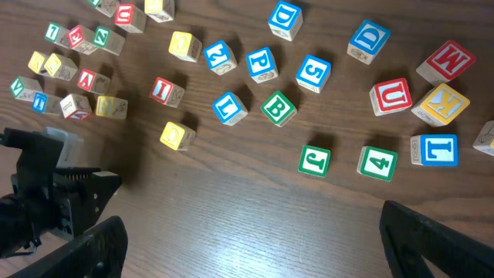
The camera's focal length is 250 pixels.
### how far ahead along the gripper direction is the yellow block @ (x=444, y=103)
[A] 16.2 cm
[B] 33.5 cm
A

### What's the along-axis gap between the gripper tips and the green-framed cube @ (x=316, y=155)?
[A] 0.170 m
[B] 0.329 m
A

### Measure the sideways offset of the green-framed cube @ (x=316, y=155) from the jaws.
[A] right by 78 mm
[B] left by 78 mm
A

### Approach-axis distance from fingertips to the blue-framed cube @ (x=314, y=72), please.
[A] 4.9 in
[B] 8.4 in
B

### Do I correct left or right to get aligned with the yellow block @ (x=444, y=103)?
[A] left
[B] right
B

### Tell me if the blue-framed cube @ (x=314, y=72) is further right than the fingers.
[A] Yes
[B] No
A

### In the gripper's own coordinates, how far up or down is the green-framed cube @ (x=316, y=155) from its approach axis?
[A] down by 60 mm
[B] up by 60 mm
A

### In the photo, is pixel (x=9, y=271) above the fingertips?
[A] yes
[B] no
B

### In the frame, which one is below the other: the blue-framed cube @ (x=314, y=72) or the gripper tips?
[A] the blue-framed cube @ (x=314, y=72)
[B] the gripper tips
B

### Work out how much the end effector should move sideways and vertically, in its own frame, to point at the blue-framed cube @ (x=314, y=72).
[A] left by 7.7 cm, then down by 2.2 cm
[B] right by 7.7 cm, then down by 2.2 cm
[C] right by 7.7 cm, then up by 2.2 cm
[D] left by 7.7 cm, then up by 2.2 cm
C

